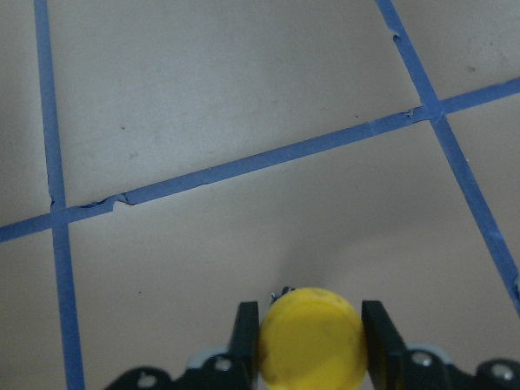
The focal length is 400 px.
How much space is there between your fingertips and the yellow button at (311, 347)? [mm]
approx 22 mm

